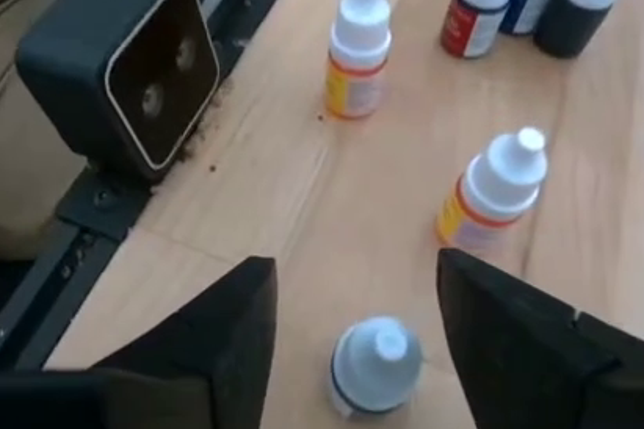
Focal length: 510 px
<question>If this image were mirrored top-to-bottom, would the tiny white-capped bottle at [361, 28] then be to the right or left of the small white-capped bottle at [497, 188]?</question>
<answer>left</answer>
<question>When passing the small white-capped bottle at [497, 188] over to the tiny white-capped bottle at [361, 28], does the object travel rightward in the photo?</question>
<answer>no</answer>
